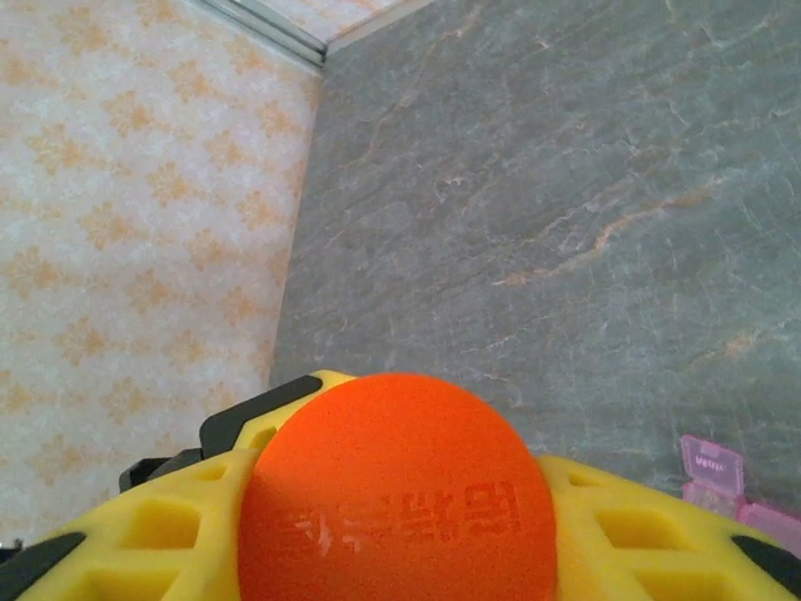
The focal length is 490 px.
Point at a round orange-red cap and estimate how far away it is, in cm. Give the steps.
Pixel: (396, 488)
Edge pixels: (247, 487), (547, 487)
Span in the image = 547 - 247 = 300 px
True span: about 4.5 cm
Depth = focal length * true span / span in the image = 490 * 4.5 / 300 = 7.3 cm
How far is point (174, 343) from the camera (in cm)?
66.2
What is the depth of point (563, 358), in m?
0.366
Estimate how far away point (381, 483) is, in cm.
7.1
